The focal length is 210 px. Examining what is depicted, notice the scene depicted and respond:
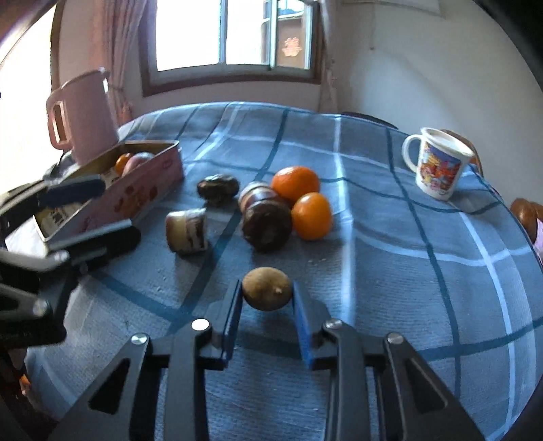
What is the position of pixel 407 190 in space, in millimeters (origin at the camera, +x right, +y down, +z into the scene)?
(217, -64, 257)

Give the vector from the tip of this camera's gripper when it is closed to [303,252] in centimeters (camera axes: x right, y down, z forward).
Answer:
(3.0, -2.0, 3.6)

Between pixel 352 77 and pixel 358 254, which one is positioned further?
pixel 352 77

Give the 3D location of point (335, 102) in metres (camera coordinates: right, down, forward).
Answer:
(0.825, -1.516, 1.977)

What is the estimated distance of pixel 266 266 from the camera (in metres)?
0.15

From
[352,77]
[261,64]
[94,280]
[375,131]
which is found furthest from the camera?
[352,77]

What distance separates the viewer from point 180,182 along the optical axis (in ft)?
0.80

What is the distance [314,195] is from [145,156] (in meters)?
0.19

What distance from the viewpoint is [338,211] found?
19.8 centimetres

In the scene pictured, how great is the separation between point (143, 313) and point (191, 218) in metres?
0.08

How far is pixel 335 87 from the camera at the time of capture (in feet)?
6.14

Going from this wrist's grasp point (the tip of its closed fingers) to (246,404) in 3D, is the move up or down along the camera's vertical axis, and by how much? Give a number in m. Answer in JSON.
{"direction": "down", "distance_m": 0.056}

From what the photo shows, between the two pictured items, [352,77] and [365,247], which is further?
[352,77]

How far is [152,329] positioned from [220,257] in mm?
77

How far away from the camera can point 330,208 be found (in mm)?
163

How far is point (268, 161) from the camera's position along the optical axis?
292mm

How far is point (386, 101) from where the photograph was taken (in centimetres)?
169.7

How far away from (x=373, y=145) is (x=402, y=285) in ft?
0.93

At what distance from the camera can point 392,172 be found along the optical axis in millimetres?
297

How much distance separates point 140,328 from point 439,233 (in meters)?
0.31

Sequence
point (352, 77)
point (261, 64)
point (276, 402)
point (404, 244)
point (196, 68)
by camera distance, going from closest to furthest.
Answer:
point (276, 402) → point (404, 244) → point (196, 68) → point (261, 64) → point (352, 77)

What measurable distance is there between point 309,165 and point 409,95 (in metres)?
2.33

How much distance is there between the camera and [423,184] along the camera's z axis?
0.26 metres

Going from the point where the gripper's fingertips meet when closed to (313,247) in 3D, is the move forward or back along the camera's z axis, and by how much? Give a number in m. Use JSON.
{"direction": "forward", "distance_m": 0.039}

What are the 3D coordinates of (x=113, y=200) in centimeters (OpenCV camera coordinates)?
(-14.8, -3.1, 16.2)

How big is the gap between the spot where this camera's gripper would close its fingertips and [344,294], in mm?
53
